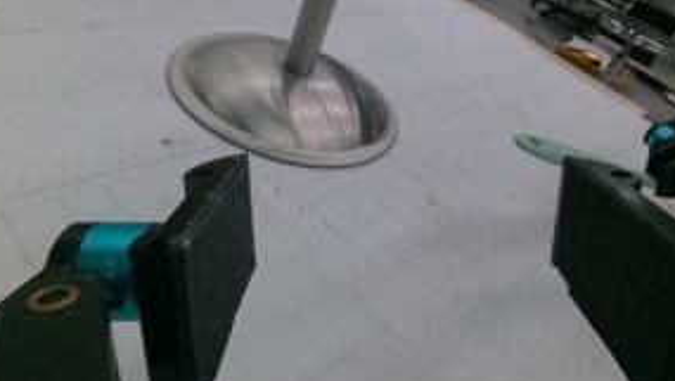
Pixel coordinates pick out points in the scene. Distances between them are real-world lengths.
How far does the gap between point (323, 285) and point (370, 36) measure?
0.966ft

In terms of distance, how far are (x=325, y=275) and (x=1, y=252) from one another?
122 millimetres

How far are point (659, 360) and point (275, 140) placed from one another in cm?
23.2

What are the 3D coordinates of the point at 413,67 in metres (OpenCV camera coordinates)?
(0.065, -0.105, 0.433)

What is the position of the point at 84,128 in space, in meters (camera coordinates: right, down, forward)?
(-0.120, -0.029, 0.246)

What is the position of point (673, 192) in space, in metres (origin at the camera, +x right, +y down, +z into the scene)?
(0.182, 0.001, 0.271)

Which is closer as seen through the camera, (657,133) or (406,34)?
(657,133)

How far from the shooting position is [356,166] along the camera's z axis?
29.5cm

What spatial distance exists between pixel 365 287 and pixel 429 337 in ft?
0.11

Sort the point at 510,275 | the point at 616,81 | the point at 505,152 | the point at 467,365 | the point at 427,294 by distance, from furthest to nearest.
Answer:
1. the point at 616,81
2. the point at 505,152
3. the point at 510,275
4. the point at 427,294
5. the point at 467,365

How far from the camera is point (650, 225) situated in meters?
0.07

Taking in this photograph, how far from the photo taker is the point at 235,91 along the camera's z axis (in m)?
0.30

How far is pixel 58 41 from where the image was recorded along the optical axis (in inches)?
11.55

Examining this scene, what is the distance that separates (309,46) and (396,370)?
0.628 feet

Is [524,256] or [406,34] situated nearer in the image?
[524,256]

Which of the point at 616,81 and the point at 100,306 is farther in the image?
the point at 616,81

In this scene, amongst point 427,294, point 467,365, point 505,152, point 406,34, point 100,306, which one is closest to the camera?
point 100,306

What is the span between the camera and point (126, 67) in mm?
297

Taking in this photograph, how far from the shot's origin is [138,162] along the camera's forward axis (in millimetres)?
242

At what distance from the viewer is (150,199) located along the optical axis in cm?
22.7

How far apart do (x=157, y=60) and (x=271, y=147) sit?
0.10 m

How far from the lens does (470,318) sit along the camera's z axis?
23.5cm

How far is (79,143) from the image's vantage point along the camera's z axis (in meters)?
0.24
